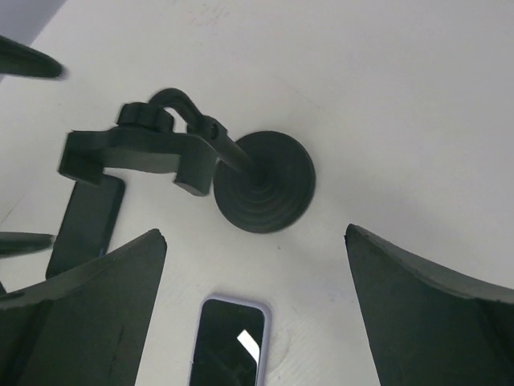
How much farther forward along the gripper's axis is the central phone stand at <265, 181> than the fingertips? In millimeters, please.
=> Moving straight along its axis, the tool tip reaches the level of the central phone stand at <265, 181> after 141 millimeters.
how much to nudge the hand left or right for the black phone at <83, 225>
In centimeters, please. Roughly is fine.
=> Lining my fingers up with the black phone at <83, 225> takes a sideways move of 22 centimeters left.
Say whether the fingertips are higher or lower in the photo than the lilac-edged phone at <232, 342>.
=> In the photo, the fingertips appear higher than the lilac-edged phone at <232, 342>.
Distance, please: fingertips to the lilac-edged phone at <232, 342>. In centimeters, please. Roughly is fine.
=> Distance from the claw tips to the lilac-edged phone at <232, 342> is estimated at 21 centimeters.
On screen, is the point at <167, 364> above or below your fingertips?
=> The point at <167, 364> appears below the fingertips in the photo.
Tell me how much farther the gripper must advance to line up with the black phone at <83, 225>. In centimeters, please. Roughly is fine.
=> To be level with the black phone at <83, 225>, the gripper must still advance 14 centimeters.
